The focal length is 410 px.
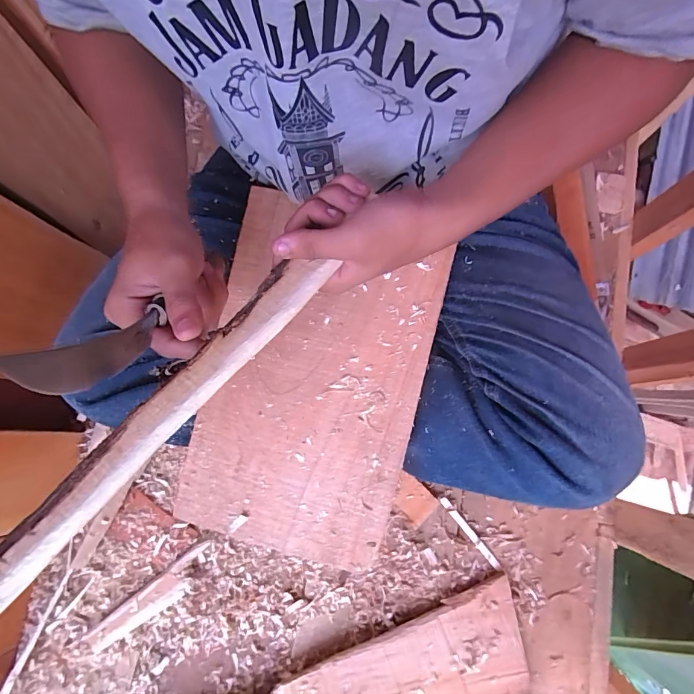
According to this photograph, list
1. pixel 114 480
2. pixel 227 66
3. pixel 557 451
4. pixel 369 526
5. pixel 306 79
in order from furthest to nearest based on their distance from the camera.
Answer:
pixel 369 526, pixel 557 451, pixel 227 66, pixel 306 79, pixel 114 480

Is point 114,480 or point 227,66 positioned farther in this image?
point 227,66

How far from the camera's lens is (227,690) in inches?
19.79

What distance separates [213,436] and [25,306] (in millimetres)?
261

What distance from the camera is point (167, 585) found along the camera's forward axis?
19.95 inches

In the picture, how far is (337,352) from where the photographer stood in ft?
1.243

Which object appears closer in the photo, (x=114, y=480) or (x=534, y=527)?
(x=114, y=480)

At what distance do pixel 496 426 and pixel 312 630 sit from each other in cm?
37.1

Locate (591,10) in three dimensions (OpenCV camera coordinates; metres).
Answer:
(0.143, -0.198, 0.241)

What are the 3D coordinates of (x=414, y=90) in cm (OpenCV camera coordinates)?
(4.3, -16.1, 25.7)

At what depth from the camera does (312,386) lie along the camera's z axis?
38.1 centimetres

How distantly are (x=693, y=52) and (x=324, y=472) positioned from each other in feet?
1.306

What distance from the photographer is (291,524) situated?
380 mm

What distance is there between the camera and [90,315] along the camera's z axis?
400 mm

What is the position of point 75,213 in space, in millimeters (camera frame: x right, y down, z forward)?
(-323, -159, 487)

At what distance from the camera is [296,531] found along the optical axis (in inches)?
14.88

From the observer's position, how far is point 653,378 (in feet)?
1.630

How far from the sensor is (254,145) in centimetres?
35.3

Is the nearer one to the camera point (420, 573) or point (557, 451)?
point (557, 451)

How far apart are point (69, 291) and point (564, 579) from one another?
0.703 m

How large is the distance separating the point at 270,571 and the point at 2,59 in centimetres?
61.0

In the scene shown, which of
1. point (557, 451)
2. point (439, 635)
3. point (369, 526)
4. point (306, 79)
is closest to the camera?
point (306, 79)

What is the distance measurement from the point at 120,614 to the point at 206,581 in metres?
0.104
